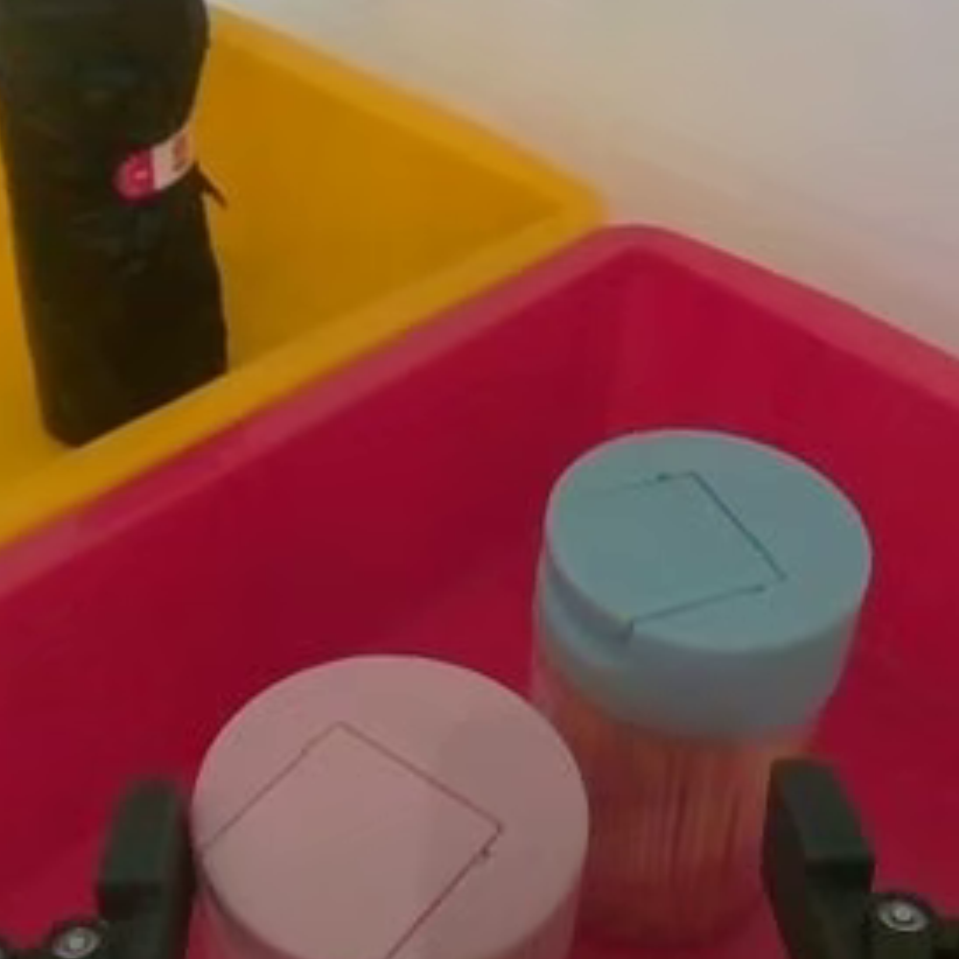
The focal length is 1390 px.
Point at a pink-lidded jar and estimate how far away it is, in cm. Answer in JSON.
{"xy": [390, 796], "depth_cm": 16.9}
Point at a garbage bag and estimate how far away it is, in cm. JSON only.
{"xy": [89, 50], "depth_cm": 27.8}
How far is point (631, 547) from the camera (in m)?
0.210
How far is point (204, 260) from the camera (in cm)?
32.9
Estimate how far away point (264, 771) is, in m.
0.170
